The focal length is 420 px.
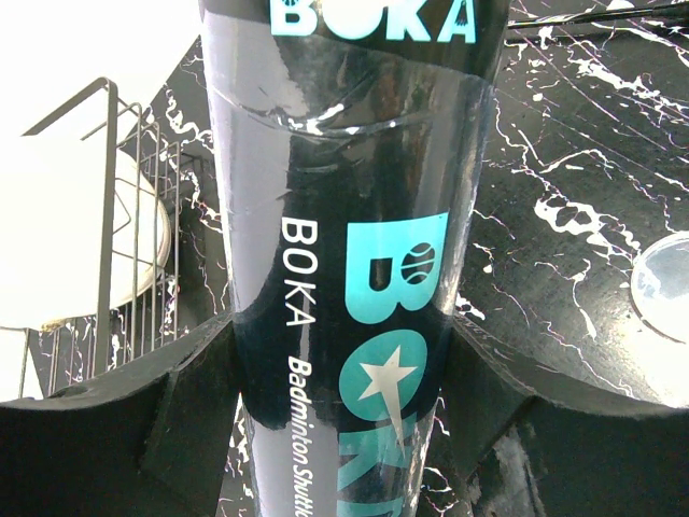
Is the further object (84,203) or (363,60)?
(84,203)

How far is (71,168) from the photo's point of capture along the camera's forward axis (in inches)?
15.88

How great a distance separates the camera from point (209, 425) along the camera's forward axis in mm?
101

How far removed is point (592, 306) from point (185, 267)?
38.6cm

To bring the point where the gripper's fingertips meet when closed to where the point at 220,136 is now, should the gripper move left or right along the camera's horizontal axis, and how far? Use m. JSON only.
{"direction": "left", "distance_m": 0.025}

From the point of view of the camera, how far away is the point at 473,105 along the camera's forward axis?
3.22 inches

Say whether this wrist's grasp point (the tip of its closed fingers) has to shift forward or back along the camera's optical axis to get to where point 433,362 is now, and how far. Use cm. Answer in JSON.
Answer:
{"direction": "back", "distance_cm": 3.8}

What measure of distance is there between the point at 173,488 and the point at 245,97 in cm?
7.7

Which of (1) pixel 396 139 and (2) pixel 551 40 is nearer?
(1) pixel 396 139

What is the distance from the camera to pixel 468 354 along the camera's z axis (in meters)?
0.10

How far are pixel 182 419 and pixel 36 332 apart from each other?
25.09 inches

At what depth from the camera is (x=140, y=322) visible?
47.2 centimetres

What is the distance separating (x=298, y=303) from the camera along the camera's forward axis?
0.305ft

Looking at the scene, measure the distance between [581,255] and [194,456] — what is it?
0.872ft

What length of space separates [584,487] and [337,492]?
0.08 metres

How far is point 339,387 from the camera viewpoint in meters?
0.10

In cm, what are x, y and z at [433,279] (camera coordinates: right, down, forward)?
(2.0, 0.4, 9.6)

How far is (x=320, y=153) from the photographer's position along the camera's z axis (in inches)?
3.05

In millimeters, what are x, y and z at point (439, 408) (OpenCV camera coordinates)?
(66, 103, 293)

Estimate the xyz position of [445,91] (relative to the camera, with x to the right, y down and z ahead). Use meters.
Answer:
(0.018, -0.031, 0.076)

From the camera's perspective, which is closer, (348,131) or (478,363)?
(348,131)

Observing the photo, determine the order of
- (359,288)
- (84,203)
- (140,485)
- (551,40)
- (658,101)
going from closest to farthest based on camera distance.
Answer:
(140,485), (359,288), (658,101), (551,40), (84,203)

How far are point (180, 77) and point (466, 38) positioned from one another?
0.58 meters

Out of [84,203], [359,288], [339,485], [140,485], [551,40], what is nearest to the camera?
[140,485]

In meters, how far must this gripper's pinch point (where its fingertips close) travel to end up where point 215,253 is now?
0.32

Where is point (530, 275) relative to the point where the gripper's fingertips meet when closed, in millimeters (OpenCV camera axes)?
(128, -11, 137)

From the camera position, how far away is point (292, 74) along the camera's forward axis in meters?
0.07
